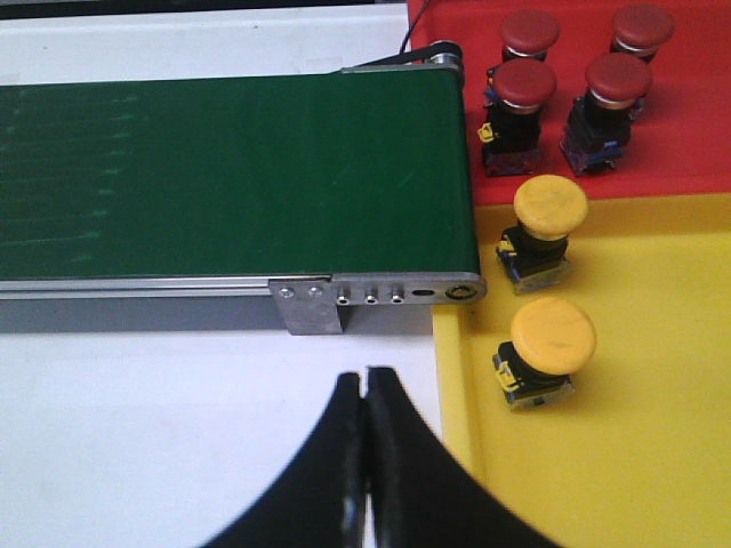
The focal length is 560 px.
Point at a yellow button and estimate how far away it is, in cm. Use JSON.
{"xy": [552, 331], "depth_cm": 26.3}
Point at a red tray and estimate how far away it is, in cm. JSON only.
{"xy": [679, 151], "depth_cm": 40.3}
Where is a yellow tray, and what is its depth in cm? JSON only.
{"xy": [620, 465], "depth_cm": 30.2}
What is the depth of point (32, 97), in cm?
37.4
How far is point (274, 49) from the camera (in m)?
0.491
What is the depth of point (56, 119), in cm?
36.2
